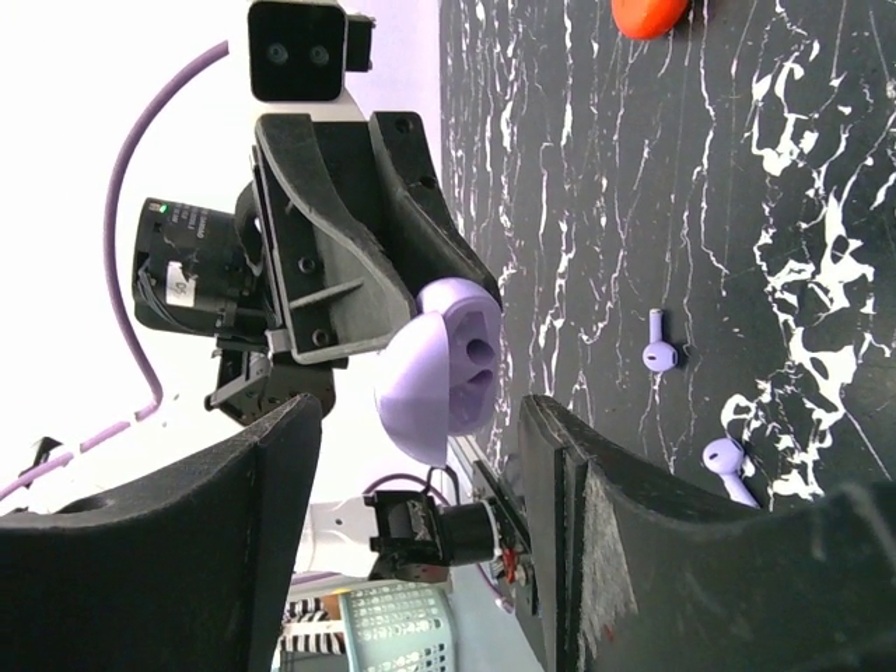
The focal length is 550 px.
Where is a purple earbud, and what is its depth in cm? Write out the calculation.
Pixel: (661, 357)
Edge pixels: (660, 310), (660, 371)
Size in pixels = 371 - 310 = 61 px
Physical size ≈ 3.3 cm
Depth = focal length · physical size / size in pixels = 550 · 3.3 / 61 = 29.8 cm
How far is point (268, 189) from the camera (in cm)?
21.8
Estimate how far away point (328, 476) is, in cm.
85.8
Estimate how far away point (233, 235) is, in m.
0.28
